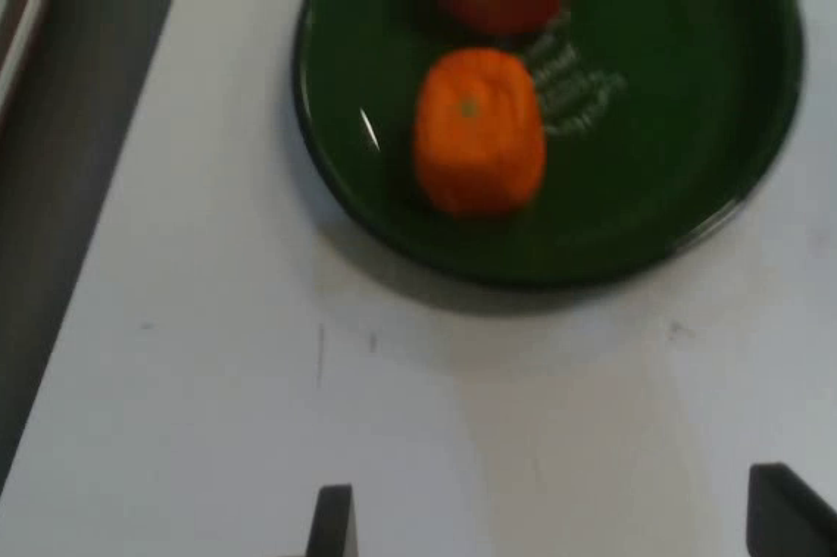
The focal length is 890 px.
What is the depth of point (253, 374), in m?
0.400
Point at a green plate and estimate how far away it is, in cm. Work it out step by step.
Location: (677, 205)
Edge pixels: (306, 144), (781, 144)
Size in the image = 781 - 306 = 475 px
Physical size ≈ 20.0 cm
Depth = focal length · physical size / size in the image = 890 · 20.0 / 475 = 37.5 cm
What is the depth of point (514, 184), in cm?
38.3
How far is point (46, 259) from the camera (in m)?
0.440
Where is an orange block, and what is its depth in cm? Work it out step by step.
Location: (481, 130)
Edge pixels: (480, 47), (480, 215)
Size in the image = 215 - 47 = 168 px
Physical size ≈ 7.1 cm
Depth = focal length · physical size / size in the image = 890 · 7.1 / 168 = 37.6 cm
